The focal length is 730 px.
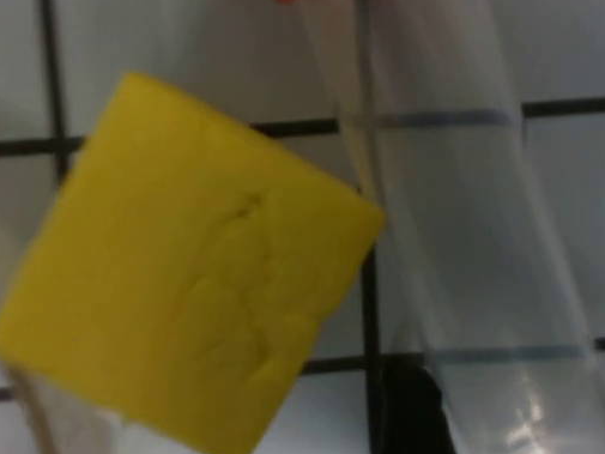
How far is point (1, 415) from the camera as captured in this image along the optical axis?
0.392 feet

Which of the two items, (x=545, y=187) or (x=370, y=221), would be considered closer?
(x=370, y=221)

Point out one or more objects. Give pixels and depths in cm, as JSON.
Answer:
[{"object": "yellow cube", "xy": [188, 327], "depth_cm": 8.7}]

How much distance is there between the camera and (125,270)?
0.09 metres

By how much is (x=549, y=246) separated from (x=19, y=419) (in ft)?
0.30

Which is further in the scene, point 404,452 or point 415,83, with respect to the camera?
point 415,83

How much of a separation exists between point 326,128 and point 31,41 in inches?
1.86

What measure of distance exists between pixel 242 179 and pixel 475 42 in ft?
0.17

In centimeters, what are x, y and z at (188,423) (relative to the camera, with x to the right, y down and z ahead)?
(-1.4, 2.4, 8.8)

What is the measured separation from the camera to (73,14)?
11.1cm

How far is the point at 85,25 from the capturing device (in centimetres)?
11.1

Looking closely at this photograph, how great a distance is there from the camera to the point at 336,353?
124 millimetres

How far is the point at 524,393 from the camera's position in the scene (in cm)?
12.7

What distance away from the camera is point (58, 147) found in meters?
0.12

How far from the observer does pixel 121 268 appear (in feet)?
0.28

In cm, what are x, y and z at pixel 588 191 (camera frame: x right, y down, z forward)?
(4.7, -0.6, 12.2)
